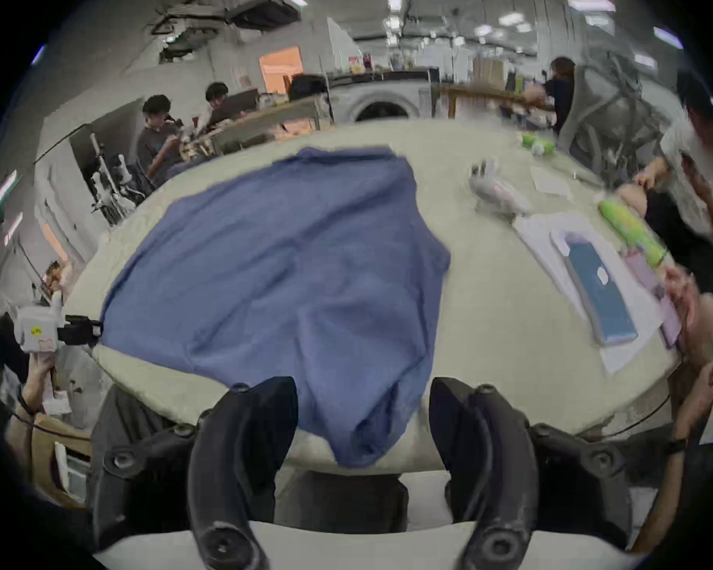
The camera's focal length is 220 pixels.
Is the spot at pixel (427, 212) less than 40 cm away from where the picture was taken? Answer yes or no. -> Yes
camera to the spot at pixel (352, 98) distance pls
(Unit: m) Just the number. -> 0.989
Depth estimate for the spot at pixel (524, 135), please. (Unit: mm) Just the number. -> 449
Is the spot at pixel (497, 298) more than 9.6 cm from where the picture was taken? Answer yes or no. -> Yes
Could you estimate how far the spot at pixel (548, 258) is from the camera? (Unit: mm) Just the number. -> 183
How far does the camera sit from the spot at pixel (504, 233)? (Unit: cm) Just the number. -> 22.2
